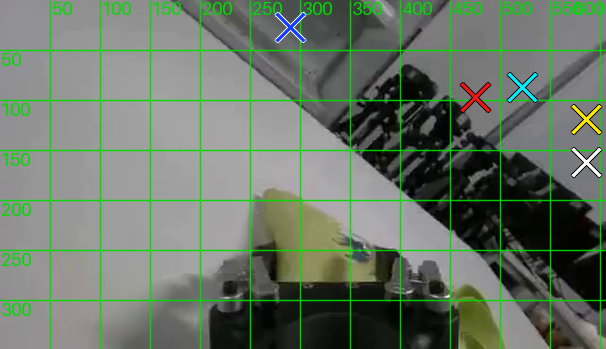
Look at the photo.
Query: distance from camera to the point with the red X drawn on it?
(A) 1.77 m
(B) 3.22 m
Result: (A) 1.77 m
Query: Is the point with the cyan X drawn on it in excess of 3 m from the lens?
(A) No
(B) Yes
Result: (A) No
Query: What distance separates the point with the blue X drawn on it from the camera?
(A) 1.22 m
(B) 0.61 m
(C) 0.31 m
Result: (A) 1.22 m
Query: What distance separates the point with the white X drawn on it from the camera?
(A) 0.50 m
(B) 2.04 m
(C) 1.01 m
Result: (B) 2.04 m
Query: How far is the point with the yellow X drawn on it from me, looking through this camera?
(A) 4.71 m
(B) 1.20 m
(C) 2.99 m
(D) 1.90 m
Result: (D) 1.90 m
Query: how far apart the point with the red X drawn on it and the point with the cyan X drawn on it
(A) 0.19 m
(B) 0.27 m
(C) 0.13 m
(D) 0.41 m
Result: (B) 0.27 m
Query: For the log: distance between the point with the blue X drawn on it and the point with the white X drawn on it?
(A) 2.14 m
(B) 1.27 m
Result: (A) 2.14 m
